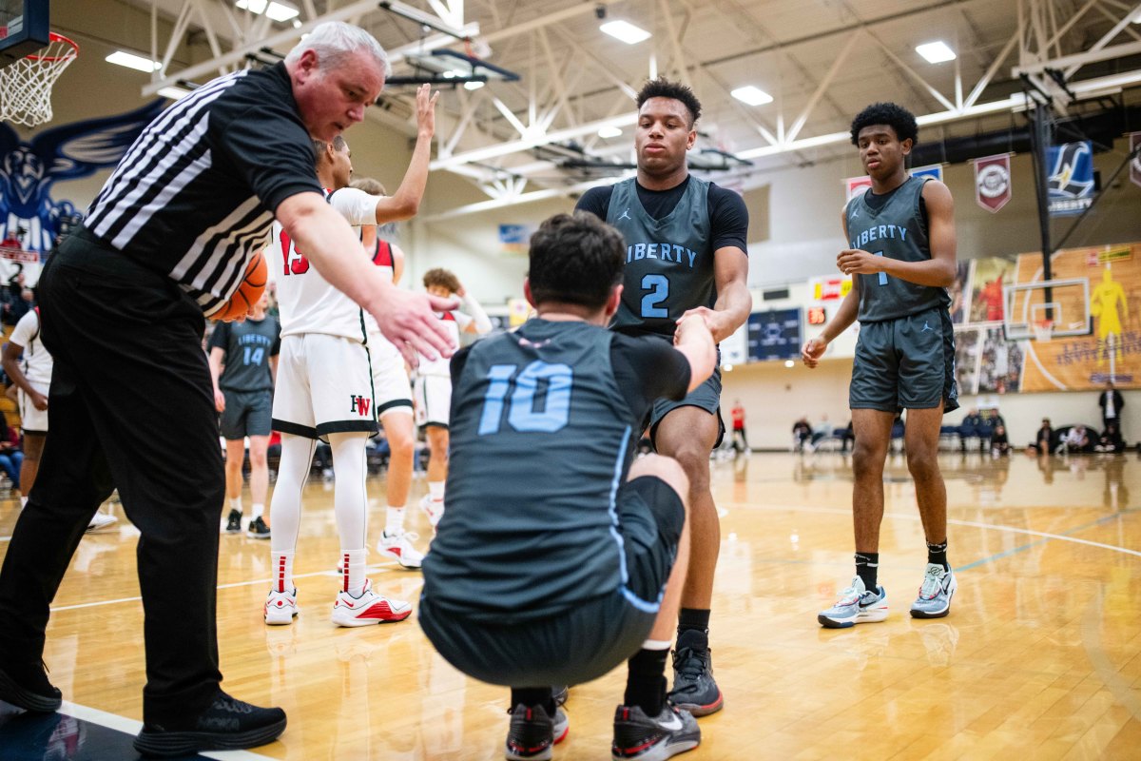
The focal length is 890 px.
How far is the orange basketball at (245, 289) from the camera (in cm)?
273.2
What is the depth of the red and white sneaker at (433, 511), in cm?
665.2
